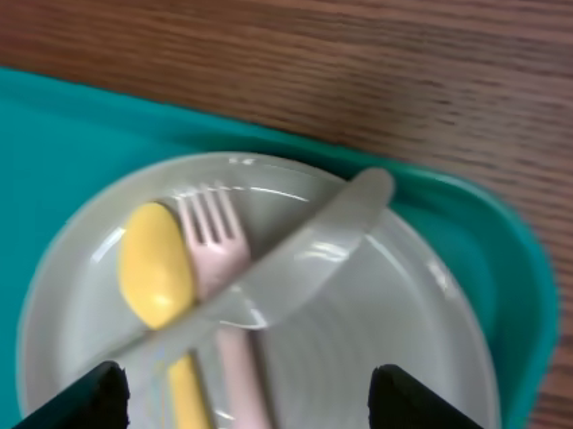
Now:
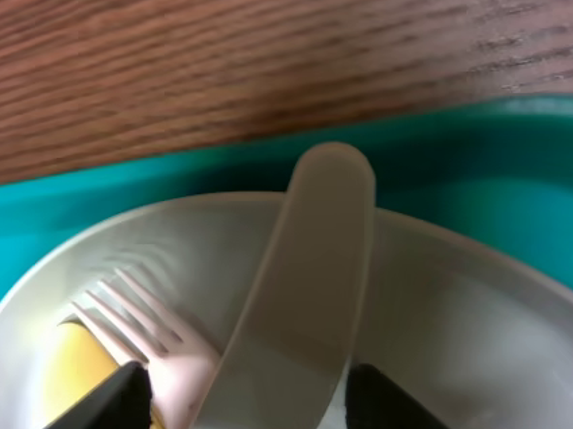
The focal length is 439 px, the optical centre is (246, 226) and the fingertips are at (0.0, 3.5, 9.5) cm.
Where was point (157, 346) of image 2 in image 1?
[217, 236]
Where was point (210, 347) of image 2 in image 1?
[248, 246]
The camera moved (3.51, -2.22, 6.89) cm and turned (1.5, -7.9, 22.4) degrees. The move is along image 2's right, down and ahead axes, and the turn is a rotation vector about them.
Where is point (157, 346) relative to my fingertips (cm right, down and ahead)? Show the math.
In image 1: (217, 236)
Lens distortion: small
Corrected for the turn = (217, 236) rotated by (-1.5, 7.9, -22.4) degrees = (284, 246)
Shift in x = 284 - 157 = 127 px
Pixels from centre = 284 - 246 = 38 px
Depth = (focal length * move right - pixels from centre * move ahead) / shift = (439 * 3.51 - 38 * 6.89) / 127 = (1540.89 - 261.82) / 127 = 1279.07 / 127 = 10.1 cm
Right of the camera = (x - centre x) * depth / focal length = (157 - 246) * 10.1 / 439 = -2.0 cm
Down from the camera = (y - centre y) * depth / focal length = (346 - 226) * 10.1 / 439 = 2.8 cm
Offset = (right, down, depth) - fingertips = (-2.0, 2.8, 10.1) - (0.0, 3.5, 9.5) = (-2.0, -0.7, 0.6) cm
Between the fingers? maybe
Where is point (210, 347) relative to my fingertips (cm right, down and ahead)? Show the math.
In image 1: (248, 246)
Lens distortion: small
Corrected for the turn = (248, 246) rotated by (-1.5, 7.9, -22.4) degrees = (317, 243)
Shift in x = 317 - 210 = 107 px
Pixels from centre = 317 - 246 = 71 px
Depth = (focal length * move right - pixels from centre * move ahead) / shift = (439 * 3.51 - 71 * 6.89) / 107 = (1540.89 - 489.19) / 107 = 1051.7 / 107 = 9.8 cm
Right of the camera = (x - centre x) * depth / focal length = (210 - 246) * 9.8 / 439 = -0.8 cm
Down from the camera = (y - centre y) * depth / focal length = (347 - 226) * 9.8 / 439 = 2.7 cm
Offset = (right, down, depth) - fingertips = (-0.8, 2.7, 9.8) - (0.0, 3.5, 9.5) = (-0.8, -0.8, 0.3) cm
Between the fingers? maybe
